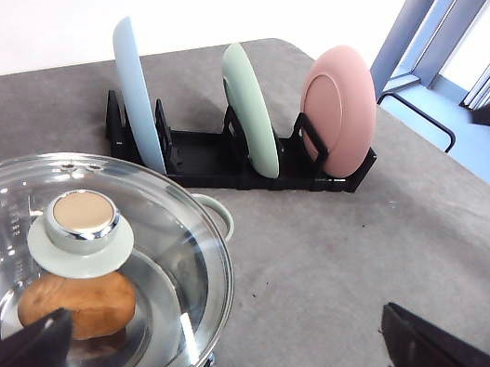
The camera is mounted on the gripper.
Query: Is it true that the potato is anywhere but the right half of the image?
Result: yes
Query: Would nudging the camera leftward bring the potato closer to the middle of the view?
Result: yes
